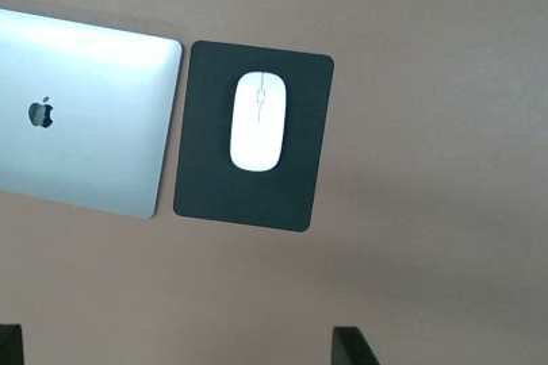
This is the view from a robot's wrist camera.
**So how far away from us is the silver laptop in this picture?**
61.5cm

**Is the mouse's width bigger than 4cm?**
yes

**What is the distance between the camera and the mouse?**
58.7cm

